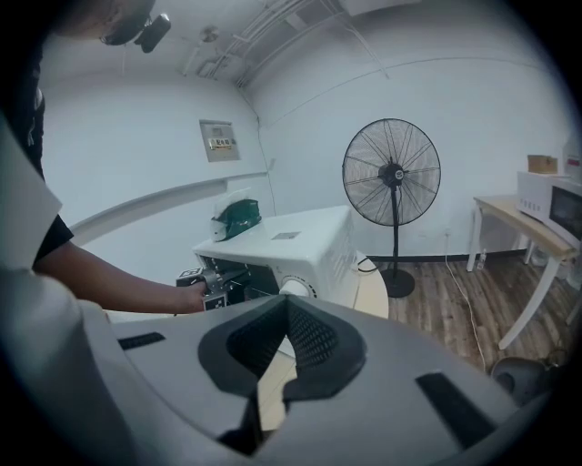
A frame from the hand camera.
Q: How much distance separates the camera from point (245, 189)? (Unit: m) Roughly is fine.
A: 0.41m
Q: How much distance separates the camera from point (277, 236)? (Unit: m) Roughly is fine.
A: 0.25m
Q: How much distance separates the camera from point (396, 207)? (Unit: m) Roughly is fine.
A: 0.91m
